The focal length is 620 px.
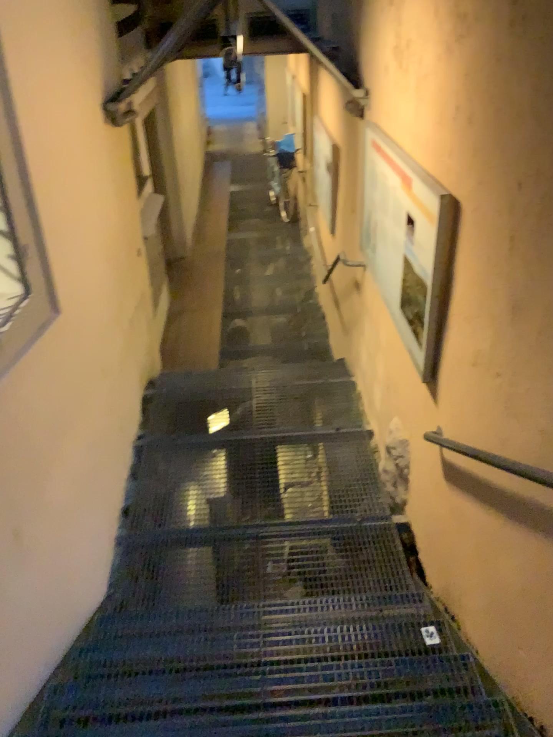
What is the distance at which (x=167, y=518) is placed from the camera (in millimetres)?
3807

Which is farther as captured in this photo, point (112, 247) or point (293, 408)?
point (293, 408)

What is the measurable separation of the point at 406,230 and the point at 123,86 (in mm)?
2190

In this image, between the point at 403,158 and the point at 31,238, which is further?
the point at 403,158

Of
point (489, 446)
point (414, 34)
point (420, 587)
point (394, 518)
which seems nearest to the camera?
point (489, 446)

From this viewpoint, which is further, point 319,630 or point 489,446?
point 319,630

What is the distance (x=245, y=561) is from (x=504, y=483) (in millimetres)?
1759

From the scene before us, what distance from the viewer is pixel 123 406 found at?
4277mm

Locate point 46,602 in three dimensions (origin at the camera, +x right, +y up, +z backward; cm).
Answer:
(-98, -103, -263)

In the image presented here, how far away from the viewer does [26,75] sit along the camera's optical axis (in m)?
2.70

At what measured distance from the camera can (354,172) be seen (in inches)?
186

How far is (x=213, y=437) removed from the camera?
14.6 ft

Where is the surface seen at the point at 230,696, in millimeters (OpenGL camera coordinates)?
(-169, -1264, -2318)

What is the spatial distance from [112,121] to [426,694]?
3723 mm

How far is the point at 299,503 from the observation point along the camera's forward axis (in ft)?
12.6

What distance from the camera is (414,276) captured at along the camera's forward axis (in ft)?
10.2

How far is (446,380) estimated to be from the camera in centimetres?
274

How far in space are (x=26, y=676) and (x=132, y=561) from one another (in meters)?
1.10

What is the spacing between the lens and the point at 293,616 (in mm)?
2871

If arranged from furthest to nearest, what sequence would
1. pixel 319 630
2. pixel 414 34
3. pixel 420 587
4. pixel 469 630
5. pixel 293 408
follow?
pixel 293 408, pixel 420 587, pixel 414 34, pixel 319 630, pixel 469 630

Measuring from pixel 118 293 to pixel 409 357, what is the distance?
2083 millimetres

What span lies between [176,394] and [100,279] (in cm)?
138

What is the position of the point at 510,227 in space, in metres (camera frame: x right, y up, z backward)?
(0.76, 0.43, -2.00)
